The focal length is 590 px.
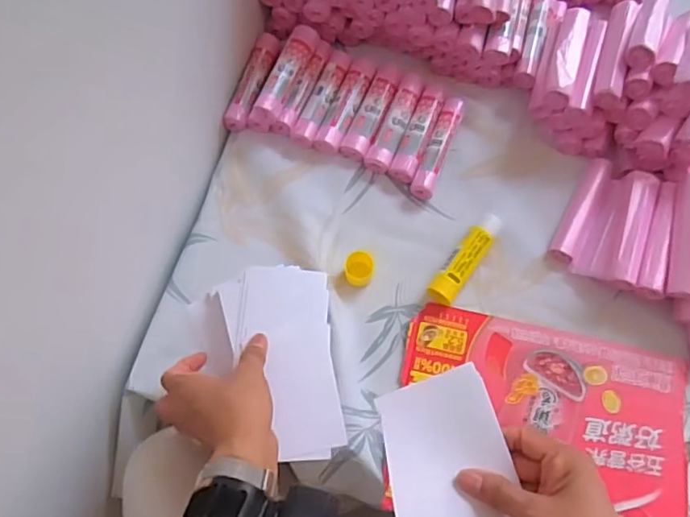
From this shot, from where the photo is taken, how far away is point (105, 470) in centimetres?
62.9

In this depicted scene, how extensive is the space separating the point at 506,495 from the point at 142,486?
0.33 meters

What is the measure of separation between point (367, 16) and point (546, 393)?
17.77 inches

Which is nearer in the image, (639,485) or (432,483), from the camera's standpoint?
(432,483)

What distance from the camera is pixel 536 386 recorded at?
0.56m

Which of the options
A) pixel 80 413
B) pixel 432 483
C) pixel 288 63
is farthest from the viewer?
pixel 288 63

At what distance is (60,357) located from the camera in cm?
57.1

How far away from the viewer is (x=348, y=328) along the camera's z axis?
23.36 inches

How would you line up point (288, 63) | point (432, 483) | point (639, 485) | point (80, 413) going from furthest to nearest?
point (288, 63) → point (80, 413) → point (639, 485) → point (432, 483)

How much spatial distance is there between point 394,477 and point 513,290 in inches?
10.57

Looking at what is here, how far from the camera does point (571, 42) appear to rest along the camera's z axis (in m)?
0.62

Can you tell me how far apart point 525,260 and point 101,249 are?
0.43 m

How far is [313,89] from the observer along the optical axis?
673 millimetres

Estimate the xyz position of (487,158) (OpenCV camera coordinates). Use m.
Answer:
(0.162, -0.114, 0.655)

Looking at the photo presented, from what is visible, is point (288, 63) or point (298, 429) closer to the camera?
point (298, 429)

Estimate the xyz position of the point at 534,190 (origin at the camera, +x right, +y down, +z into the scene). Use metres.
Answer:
(0.209, -0.075, 0.632)

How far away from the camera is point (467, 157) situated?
0.66m

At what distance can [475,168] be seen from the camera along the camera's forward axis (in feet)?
2.13

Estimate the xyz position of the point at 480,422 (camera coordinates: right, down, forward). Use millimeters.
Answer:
(101, 122, 431)

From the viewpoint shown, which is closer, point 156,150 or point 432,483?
point 432,483

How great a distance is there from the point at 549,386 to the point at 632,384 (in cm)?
8.1

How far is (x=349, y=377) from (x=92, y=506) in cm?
30.3

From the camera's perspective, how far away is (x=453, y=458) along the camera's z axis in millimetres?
425
